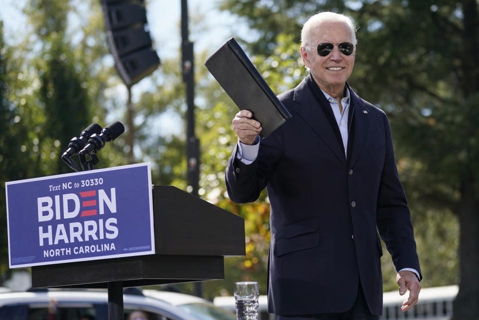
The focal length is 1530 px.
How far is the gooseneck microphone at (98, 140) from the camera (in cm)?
671.1
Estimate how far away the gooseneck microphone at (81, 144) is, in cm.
664.5
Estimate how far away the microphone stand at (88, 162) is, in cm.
660.2
